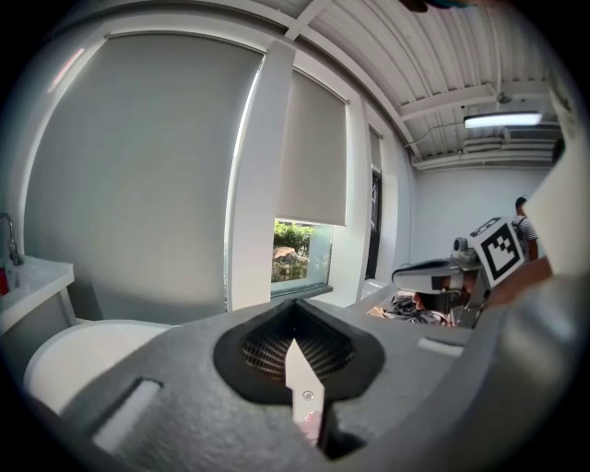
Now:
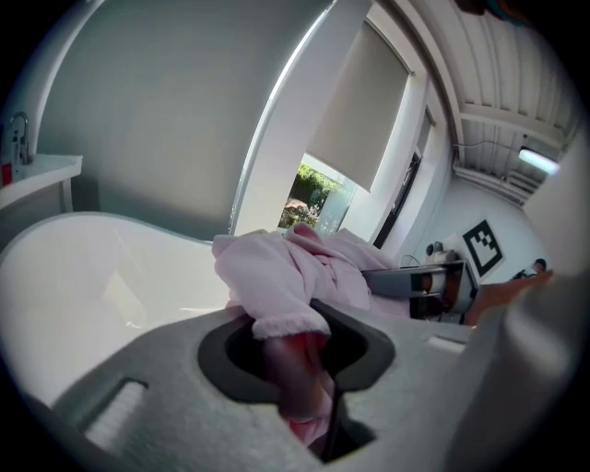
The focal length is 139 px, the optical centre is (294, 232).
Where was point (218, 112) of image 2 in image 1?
[188, 202]
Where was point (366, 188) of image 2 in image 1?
[341, 223]
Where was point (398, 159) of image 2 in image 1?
[360, 183]
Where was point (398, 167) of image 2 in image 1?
[363, 191]
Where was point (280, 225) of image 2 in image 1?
[274, 279]
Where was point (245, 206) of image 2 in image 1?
[235, 284]
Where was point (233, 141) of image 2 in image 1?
[209, 225]
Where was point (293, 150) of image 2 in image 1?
[264, 222]
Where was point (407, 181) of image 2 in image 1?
[375, 198]
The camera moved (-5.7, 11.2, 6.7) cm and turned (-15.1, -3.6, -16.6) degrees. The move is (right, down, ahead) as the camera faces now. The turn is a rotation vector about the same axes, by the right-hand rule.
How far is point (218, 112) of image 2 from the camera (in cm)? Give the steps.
Match in image 1: (188, 202)
Lens distortion: too large to triangulate
Estimated depth ≈ 47.6 cm
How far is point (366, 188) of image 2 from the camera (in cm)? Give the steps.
Match in image 1: (341, 223)
Lens distortion: too large to triangulate
Estimated depth ≈ 109.8 cm
